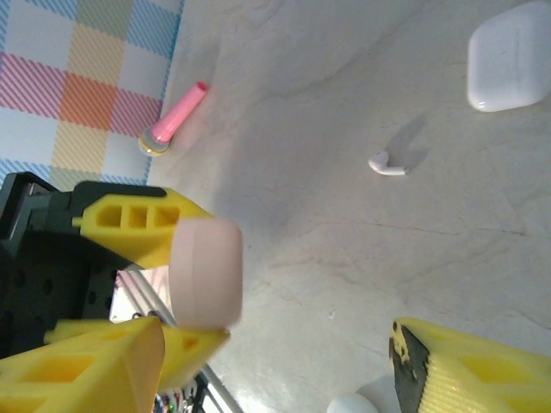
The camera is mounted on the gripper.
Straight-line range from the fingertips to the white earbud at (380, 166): 20.6 centimeters.
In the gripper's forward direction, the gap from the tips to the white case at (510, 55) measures 14.6 centimeters.
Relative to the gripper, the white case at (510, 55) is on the right.
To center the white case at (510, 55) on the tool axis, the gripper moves 13.6 centimeters right and 6.6 centimeters up.
